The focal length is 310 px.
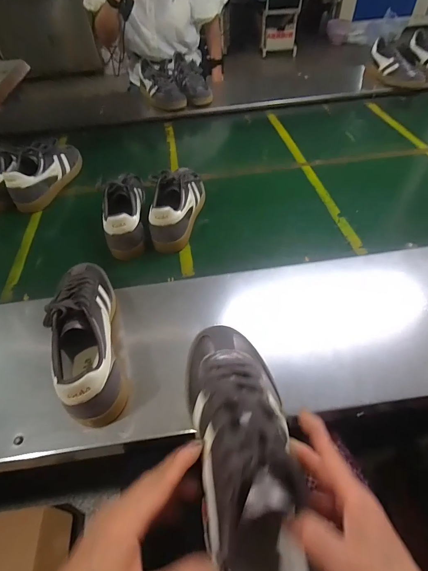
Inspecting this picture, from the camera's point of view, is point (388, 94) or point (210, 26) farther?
point (210, 26)

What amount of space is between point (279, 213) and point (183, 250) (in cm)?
26.6

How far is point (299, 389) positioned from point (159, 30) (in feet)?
4.791

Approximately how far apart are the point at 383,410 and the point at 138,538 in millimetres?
964

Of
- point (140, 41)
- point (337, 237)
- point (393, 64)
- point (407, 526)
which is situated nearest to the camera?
point (337, 237)

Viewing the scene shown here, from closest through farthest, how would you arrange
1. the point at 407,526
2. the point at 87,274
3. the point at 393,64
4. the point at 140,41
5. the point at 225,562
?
the point at 225,562, the point at 87,274, the point at 407,526, the point at 393,64, the point at 140,41

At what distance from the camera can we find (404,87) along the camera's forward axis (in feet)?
3.700

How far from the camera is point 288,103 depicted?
45.51 inches

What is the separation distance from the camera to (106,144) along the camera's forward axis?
1.114m

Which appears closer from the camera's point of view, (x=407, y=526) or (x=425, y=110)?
(x=407, y=526)

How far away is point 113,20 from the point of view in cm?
117.5

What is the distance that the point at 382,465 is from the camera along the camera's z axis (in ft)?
3.091

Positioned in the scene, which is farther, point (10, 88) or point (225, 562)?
point (10, 88)

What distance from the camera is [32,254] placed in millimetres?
687

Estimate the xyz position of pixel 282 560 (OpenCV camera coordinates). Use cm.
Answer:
(5.5, 21.9, 25.1)

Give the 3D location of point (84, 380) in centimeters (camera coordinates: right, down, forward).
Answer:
(-14.6, 10.7, 35.1)

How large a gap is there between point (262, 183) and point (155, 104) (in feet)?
2.027

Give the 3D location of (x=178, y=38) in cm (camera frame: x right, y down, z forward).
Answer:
(-14.4, -100.1, 127.0)

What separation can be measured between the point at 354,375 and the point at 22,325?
1.881ft

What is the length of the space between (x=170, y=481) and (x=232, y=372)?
0.360ft

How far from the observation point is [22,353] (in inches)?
22.31

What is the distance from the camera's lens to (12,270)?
25.88 inches

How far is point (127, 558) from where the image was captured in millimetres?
205
